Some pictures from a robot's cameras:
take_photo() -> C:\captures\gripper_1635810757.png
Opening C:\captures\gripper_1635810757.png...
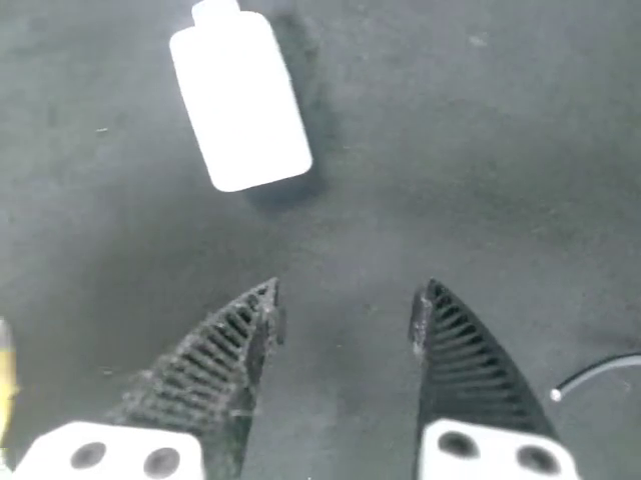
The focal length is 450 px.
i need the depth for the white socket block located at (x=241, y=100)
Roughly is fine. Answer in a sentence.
Relative to the camera, the white socket block located at (x=241, y=100) sits at a depth of 14 centimetres.

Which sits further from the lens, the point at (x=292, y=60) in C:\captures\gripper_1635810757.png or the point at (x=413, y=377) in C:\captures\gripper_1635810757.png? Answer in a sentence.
Comparing the point at (x=292, y=60) in C:\captures\gripper_1635810757.png and the point at (x=413, y=377) in C:\captures\gripper_1635810757.png, the more distant object is the point at (x=413, y=377) in C:\captures\gripper_1635810757.png.

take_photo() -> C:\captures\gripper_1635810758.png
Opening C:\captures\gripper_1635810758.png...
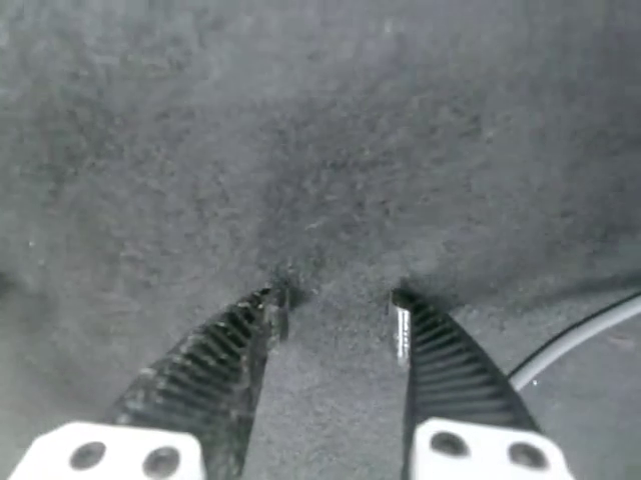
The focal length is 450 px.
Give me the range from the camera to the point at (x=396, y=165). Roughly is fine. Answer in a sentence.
The point at (x=396, y=165) is at a depth of 12 centimetres.

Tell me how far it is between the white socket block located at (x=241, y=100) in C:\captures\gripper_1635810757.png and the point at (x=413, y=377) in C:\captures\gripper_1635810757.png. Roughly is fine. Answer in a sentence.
The distance of the white socket block located at (x=241, y=100) in C:\captures\gripper_1635810757.png from the point at (x=413, y=377) in C:\captures\gripper_1635810757.png is about 13 centimetres.

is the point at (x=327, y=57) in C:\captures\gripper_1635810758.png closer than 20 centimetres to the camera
Yes.

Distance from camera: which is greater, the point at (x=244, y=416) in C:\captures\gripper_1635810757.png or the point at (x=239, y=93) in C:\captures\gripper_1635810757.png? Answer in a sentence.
Of the point at (x=244, y=416) in C:\captures\gripper_1635810757.png and the point at (x=239, y=93) in C:\captures\gripper_1635810757.png, the one farther from the camera is the point at (x=239, y=93) in C:\captures\gripper_1635810757.png.

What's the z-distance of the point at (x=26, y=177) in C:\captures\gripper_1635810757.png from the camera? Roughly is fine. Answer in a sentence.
In camera coordinates, the point at (x=26, y=177) in C:\captures\gripper_1635810757.png has a depth of 17 centimetres.

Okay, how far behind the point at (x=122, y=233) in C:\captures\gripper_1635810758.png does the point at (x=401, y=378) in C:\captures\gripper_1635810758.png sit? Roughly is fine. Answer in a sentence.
The depth of the point at (x=401, y=378) in C:\captures\gripper_1635810758.png exceeds that of the point at (x=122, y=233) in C:\captures\gripper_1635810758.png by 2 centimetres.

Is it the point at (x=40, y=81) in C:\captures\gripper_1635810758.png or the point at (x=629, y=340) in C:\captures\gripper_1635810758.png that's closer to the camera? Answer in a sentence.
Comparing the point at (x=40, y=81) in C:\captures\gripper_1635810758.png and the point at (x=629, y=340) in C:\captures\gripper_1635810758.png, the smaller distance from the camera belongs to the point at (x=40, y=81) in C:\captures\gripper_1635810758.png.

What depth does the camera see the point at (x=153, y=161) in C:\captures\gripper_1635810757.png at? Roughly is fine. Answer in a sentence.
The camera's distance to the point at (x=153, y=161) in C:\captures\gripper_1635810757.png comes out to 17 centimetres.

